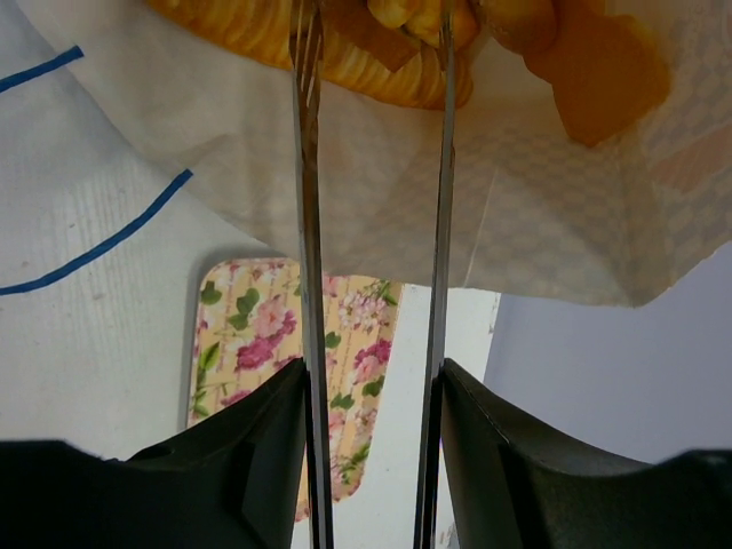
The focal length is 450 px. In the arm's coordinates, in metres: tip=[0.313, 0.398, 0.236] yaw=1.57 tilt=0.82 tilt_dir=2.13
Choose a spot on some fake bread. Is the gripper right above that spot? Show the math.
Fake bread: at (343, 56)
Where the gripper would land: (156, 200)
Error right in the picture ≈ 0.127 m
Error up in the picture ≈ 0.081 m
Picture right, in the arm's axes = (cos(yaw), sin(yaw)) = (cos(1.57), sin(1.57)) = (0.001, 1.000)
Picture up, in the arm's axes = (-sin(yaw), cos(yaw)) = (-1.000, 0.001)
Move = error right × picture right + error up × picture up = 0.127 × (0.001, 1.000) + 0.081 × (-1.000, 0.001) = (-0.081, 0.127) m
Target = tip + move = (0.313, 0.398) + (-0.081, 0.127) = (0.232, 0.525) m
Distance to move = √((-0.081)² + 0.127²) = 0.151 m
Lined up (within 0.02 m)? 0.151 ≥ 0.02, so no
